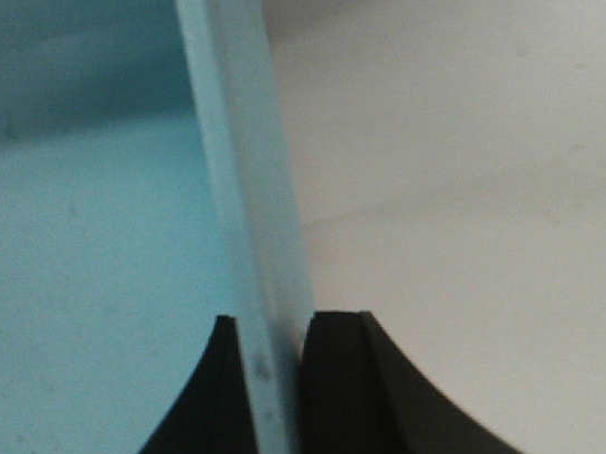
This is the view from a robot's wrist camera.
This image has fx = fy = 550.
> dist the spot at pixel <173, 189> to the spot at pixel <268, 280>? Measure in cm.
11 cm
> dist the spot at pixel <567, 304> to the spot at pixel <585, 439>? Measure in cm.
7 cm
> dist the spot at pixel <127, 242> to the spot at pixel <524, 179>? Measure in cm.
18 cm
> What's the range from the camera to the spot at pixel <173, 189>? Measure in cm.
21 cm
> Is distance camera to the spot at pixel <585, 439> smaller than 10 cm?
no
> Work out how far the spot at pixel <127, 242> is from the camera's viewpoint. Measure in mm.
209 mm
